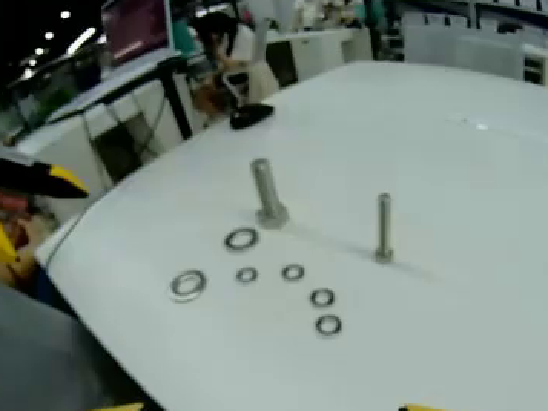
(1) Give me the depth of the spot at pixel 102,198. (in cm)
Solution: 52.0 cm
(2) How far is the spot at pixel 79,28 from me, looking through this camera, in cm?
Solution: 377.9 cm
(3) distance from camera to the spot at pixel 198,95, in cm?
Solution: 229.8 cm
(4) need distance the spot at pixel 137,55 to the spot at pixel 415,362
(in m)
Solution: 0.853 m
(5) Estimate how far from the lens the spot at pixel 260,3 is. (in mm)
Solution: 3399 mm
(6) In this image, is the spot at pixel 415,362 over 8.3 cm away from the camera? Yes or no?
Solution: yes
